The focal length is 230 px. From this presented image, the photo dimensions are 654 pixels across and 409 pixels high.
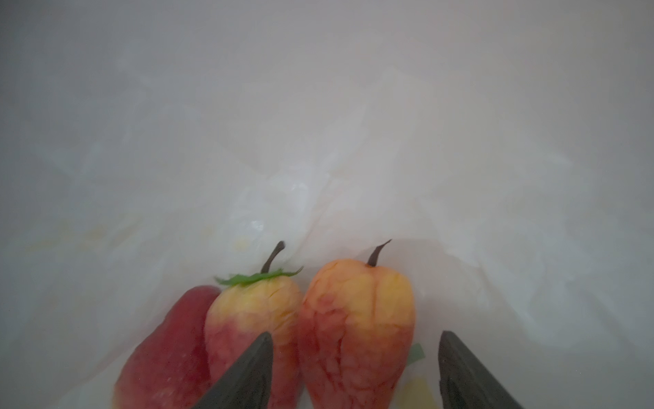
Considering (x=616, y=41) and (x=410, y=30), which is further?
(x=410, y=30)

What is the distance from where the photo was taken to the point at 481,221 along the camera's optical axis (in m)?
0.12

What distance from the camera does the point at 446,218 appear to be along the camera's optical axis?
5.08 inches

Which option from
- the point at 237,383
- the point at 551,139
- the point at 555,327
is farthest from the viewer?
the point at 551,139

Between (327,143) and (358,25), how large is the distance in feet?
0.43

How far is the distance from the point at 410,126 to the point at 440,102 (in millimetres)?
27

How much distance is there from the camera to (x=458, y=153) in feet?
0.47

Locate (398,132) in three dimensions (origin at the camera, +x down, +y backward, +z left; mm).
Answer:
(-50, -170, -54)

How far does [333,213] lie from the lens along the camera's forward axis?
0.16 m

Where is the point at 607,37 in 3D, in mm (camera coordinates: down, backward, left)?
(-97, -132, -172)

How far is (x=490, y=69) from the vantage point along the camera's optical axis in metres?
0.16

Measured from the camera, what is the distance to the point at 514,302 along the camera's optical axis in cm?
10.0

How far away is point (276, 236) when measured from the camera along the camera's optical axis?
170mm

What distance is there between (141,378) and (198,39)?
33.1cm

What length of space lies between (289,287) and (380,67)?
0.632 feet

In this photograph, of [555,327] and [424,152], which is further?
[424,152]

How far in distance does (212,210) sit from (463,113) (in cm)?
20.7

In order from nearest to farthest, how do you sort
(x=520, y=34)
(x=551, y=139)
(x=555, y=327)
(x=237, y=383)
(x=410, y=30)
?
(x=237, y=383)
(x=555, y=327)
(x=551, y=139)
(x=520, y=34)
(x=410, y=30)

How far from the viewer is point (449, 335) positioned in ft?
0.26

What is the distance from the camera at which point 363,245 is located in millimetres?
143

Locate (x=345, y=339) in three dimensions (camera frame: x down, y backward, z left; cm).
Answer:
(5.1, -9.1, -0.8)

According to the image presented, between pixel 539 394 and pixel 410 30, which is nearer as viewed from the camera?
pixel 539 394

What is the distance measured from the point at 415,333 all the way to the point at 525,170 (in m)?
0.10
